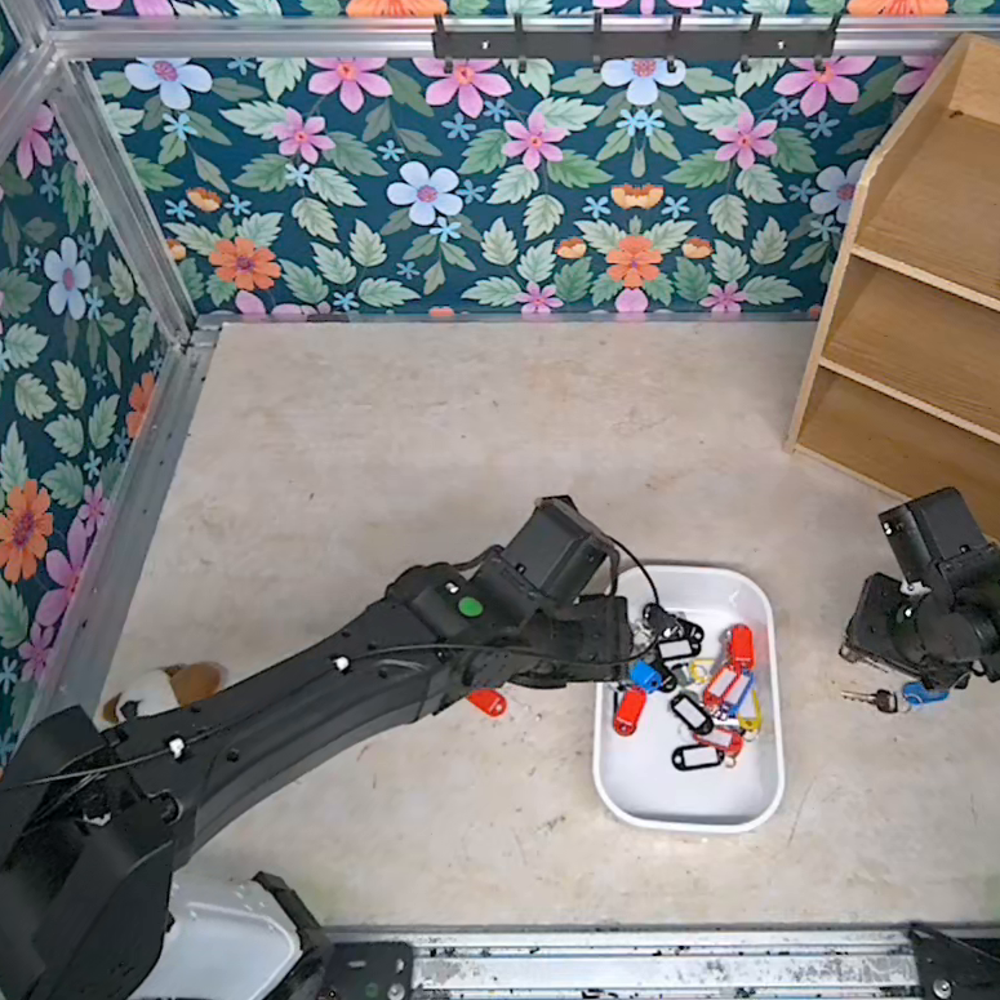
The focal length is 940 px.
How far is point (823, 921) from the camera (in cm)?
80.4
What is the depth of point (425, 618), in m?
0.58
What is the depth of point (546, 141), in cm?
107.0
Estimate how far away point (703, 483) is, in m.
1.07
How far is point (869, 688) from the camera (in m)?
0.92
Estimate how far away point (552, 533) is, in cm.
64.0
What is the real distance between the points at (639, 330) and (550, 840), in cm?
63.3
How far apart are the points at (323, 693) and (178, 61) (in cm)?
76.3
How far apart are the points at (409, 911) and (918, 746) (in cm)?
48.1
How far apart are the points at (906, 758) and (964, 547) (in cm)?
29.1
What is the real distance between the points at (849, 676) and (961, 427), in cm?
26.7
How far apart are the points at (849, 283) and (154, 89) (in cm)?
75.0
